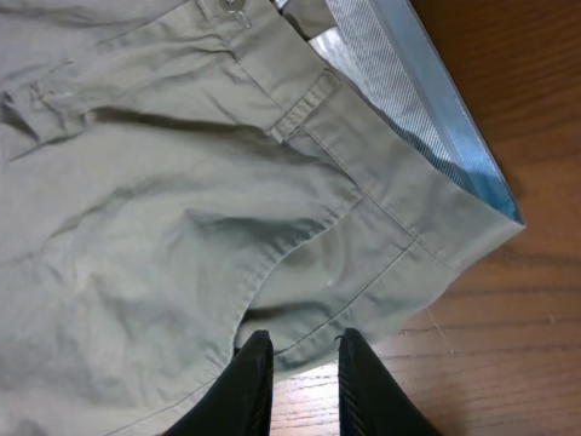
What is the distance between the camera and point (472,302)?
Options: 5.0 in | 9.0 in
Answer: 9.0 in
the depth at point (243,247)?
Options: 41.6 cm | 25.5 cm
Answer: 25.5 cm
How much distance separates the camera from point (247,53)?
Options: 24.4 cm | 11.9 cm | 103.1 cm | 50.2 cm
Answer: 24.4 cm
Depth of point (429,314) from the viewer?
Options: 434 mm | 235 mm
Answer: 235 mm
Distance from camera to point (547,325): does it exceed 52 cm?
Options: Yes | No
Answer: No
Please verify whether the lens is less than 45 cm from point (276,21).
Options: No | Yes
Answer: Yes
